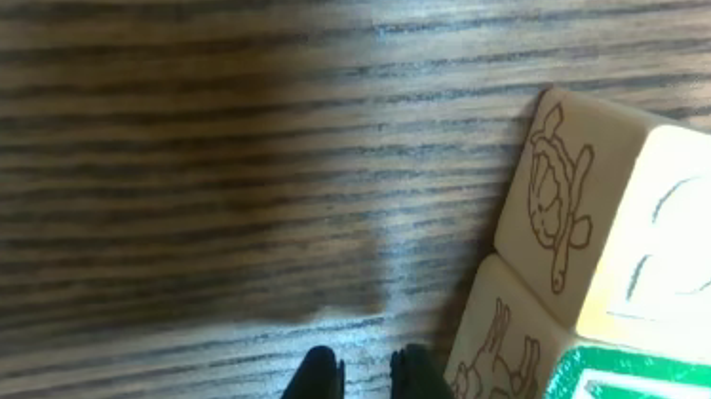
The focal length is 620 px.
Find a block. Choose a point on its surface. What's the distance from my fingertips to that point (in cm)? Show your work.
Where the fingertips would meet: at (351, 379), depth ≈ 9.5 cm
Block: at (662, 217), depth ≈ 7.8 cm
Ahead = object depth - fingertip depth = 7.8 - 9.5 = -1.7 cm
Right of the fingertips ≈ 4.0 cm
Down from the fingertips ≈ -2.7 cm
Total distance = sqrt(ahead^2 + right^2 + down^2) = sqrt((-1.7)^2 + 4.0^2 + (-2.7)^2) = 5.1 cm
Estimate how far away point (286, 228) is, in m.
0.103
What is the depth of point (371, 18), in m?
0.096
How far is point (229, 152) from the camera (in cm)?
9.8
